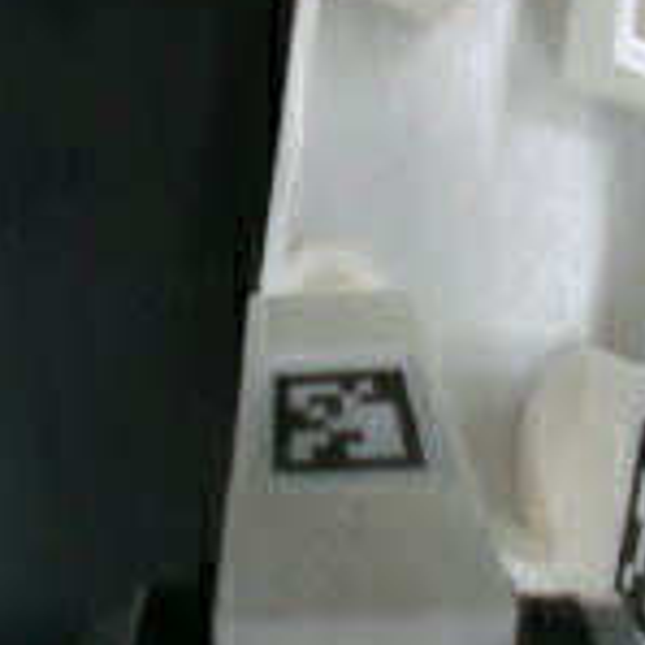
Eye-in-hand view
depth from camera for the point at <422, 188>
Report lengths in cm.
17.1 centimetres.
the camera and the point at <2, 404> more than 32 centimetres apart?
No.
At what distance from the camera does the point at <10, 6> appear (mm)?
160 millimetres.
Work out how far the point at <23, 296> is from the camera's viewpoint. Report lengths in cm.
16.3 centimetres.
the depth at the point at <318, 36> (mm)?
166 millimetres.
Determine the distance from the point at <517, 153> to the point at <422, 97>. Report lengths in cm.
2.6 centimetres.
